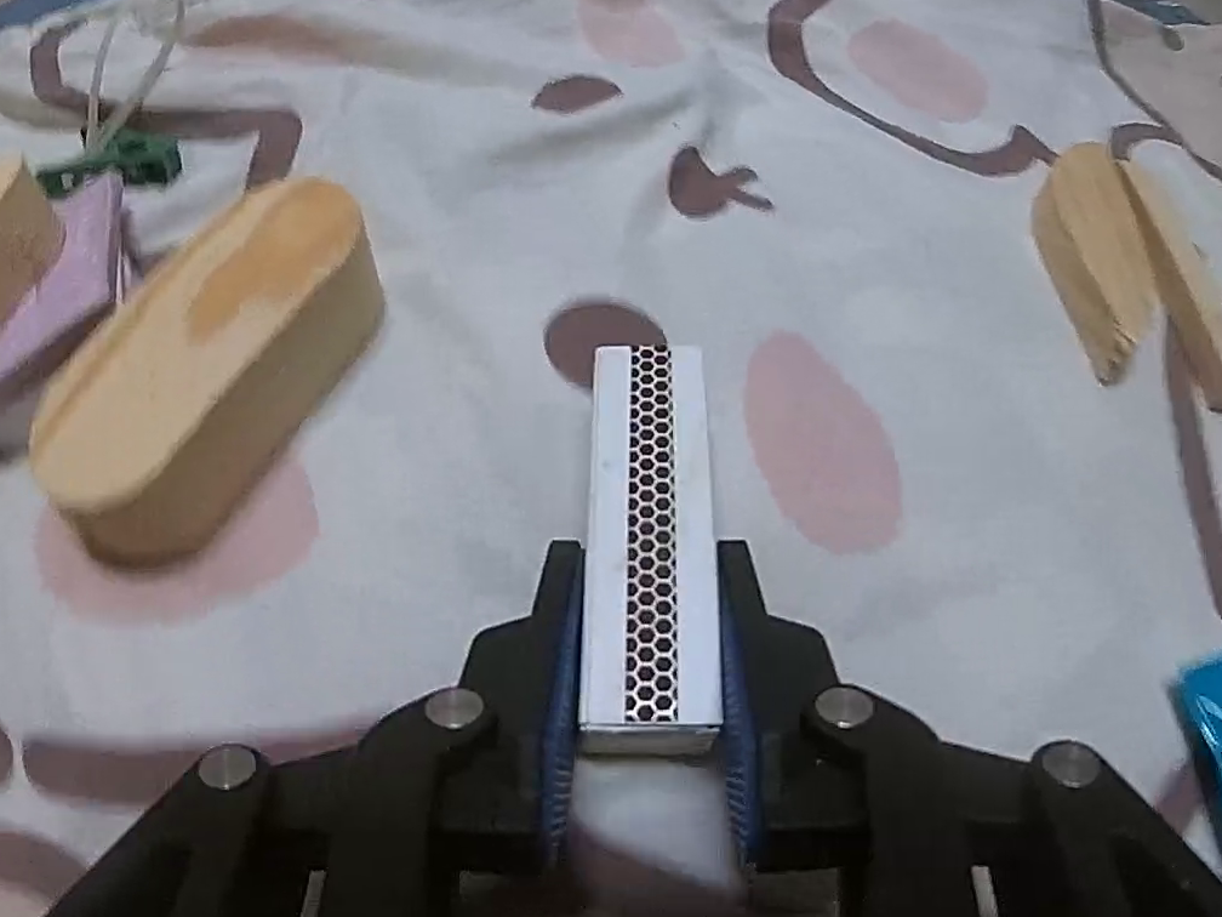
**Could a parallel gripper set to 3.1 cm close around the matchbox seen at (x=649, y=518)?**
yes

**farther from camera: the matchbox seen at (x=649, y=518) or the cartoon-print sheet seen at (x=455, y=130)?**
The farther one is the cartoon-print sheet.

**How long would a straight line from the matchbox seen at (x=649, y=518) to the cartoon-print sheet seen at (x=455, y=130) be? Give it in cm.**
About 11.6 cm, straight-line.

